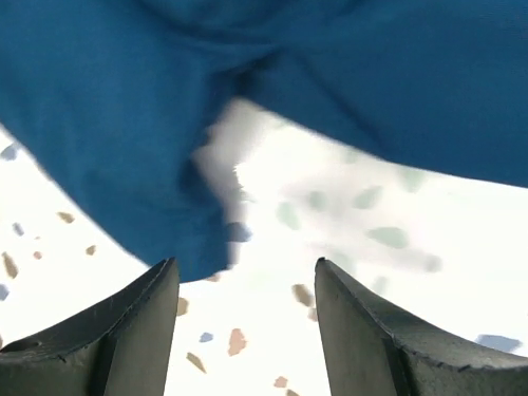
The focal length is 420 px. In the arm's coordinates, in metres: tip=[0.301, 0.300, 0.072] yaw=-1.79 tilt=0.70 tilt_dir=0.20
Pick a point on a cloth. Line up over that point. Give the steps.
Cloth: at (114, 118)
Spot straight below the gripper: (286, 227)
Error right in the image ≈ -0.078 m
Error up in the image ≈ 0.053 m
Image right, in the arm's axes = (cos(yaw), sin(yaw)) = (cos(-1.79), sin(-1.79)) = (-0.217, -0.976)
Image up, in the arm's axes = (-sin(yaw), cos(yaw)) = (0.976, -0.217)
Move = error right × image right + error up × image up = -0.078 × (-0.217, -0.976) + 0.053 × (0.976, -0.217) = (0.069, 0.065) m
Goal = tip + move = (0.301, 0.300) + (0.069, 0.065) = (0.370, 0.365) m
Length of the move = √(0.069² + 0.065²) = 0.095 m
Lined up to begin with (within 0.02 m)? 0.095 ≥ 0.02, so no
